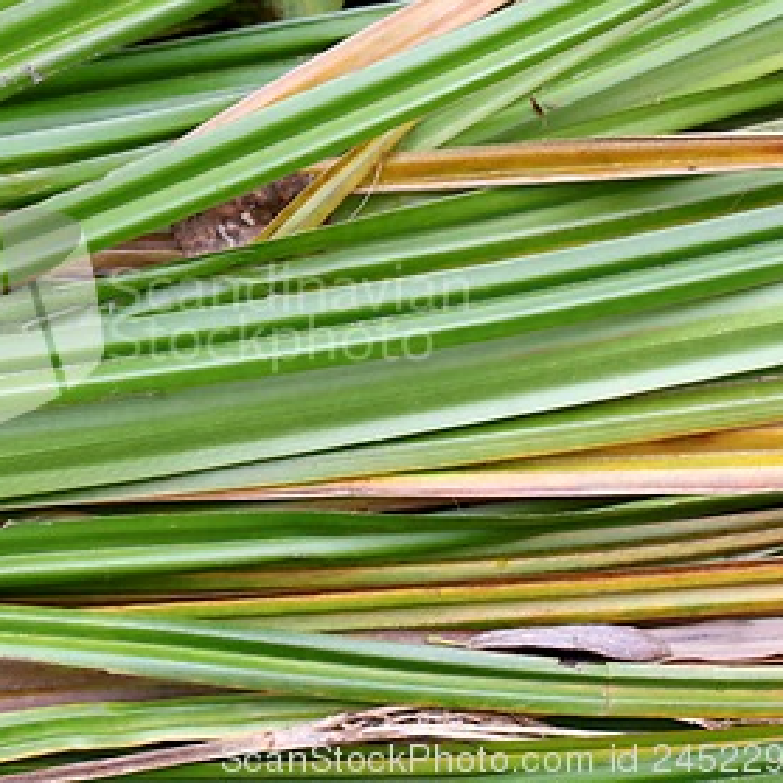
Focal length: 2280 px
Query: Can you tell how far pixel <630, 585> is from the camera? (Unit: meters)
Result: 0.642
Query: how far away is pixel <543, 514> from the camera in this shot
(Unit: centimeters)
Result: 64.1
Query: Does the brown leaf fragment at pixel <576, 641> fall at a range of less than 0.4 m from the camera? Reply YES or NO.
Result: NO
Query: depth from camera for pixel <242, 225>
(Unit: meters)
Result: 0.651
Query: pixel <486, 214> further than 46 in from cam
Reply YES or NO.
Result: NO
